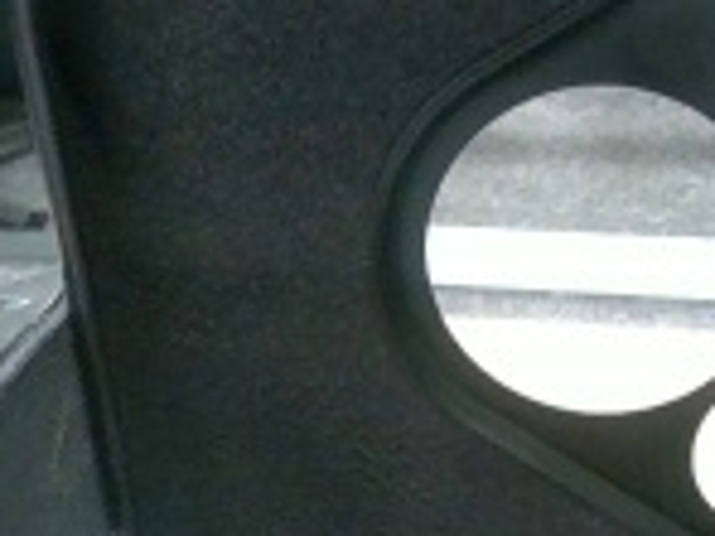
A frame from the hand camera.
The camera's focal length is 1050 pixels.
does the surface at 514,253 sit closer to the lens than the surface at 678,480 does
No
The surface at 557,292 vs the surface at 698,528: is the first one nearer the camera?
No
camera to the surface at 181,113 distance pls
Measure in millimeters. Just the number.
82
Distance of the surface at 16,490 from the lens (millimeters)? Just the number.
80
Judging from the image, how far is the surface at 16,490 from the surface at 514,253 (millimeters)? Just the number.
1216
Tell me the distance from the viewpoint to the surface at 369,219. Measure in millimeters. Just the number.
82
